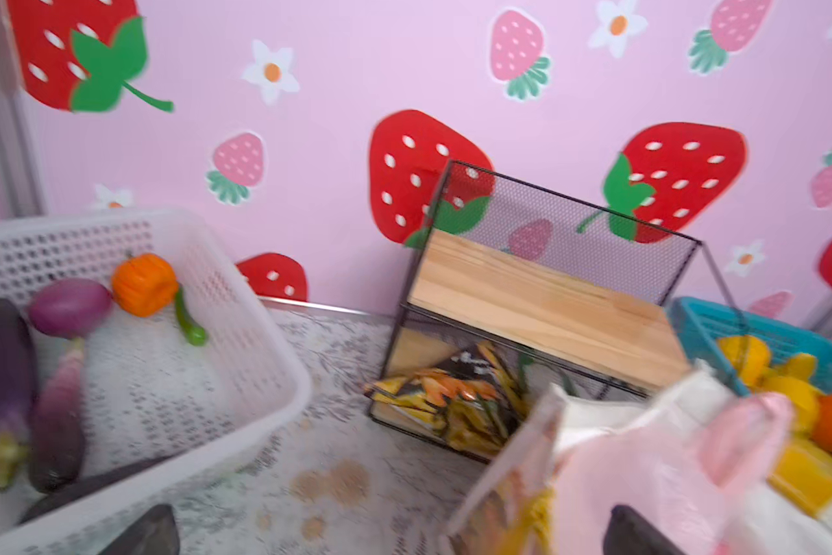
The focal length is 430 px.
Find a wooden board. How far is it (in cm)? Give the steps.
Position in the image: (518, 299)
Edge pixels: (421, 264), (686, 360)
Span in the image = sqrt((686 - 421)^2 + (360 - 264)^2) = 282 px
True span ≈ 28.5 cm
Depth = focal length * true span / span in the image = 430 * 28.5 / 282 = 43.5 cm
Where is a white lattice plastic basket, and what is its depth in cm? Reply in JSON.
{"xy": [176, 399], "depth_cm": 45.8}
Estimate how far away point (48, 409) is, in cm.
37.7
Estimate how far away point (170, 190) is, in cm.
55.8
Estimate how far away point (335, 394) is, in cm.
52.0
